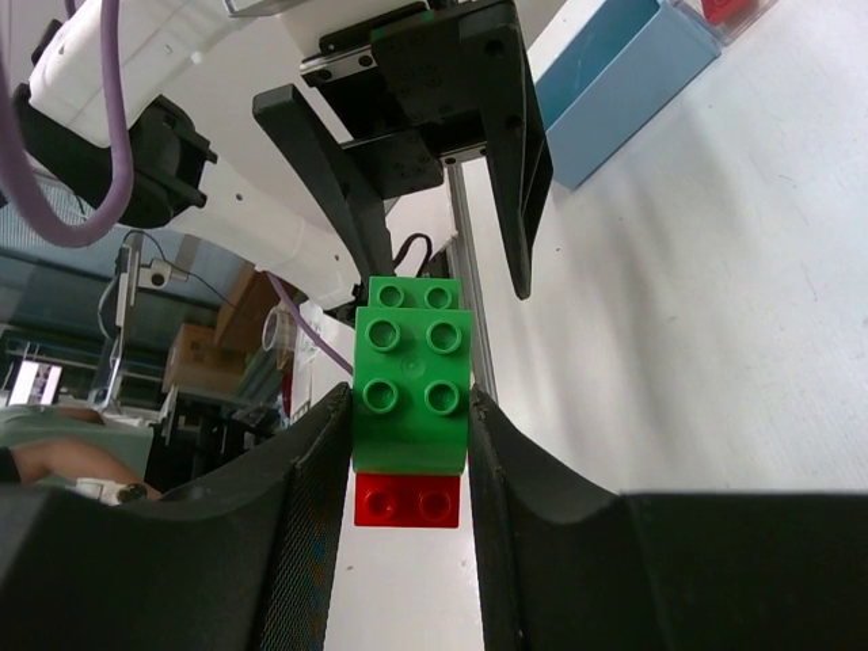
Question: Distance from camera: which is greater, the red brick or the light blue container? Format: JSON
Answer: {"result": "light blue container"}

Question: Teleop here, how wide is the red brick so I can set the jaws? Report lengths in cm. Format: JSON
Answer: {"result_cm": 1.5}

Question: So how long's the red brick? Report lengths in cm. Format: JSON
Answer: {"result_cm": 3.1}

